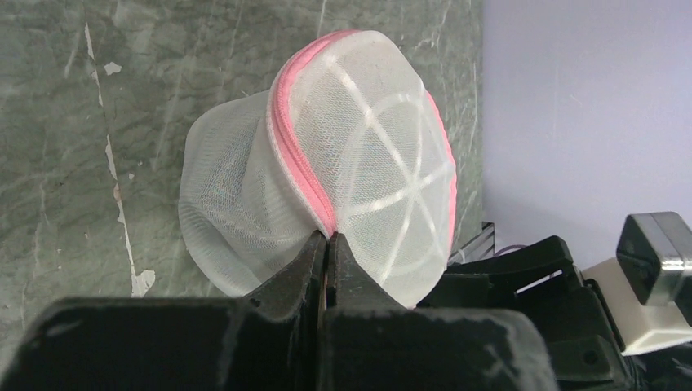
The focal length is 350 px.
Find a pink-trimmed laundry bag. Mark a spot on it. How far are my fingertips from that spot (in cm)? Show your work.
Where the fingertips would meet: at (330, 239), depth ≈ 14.9 cm
Pink-trimmed laundry bag: at (318, 155), depth ≈ 13.9 cm
Ahead = object depth − fingertip depth = 13.9 − 14.9 = -1.0 cm
Right of the fingertips ≈ -0.4 cm
Down from the fingertips ≈ -3.4 cm
Distance = √(ahead² + right² + down²) = √((-1.0)² + (-0.4)² + (-3.4)²) = 3.6 cm
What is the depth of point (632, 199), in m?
0.56
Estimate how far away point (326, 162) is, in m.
0.14
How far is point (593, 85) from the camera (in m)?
0.56
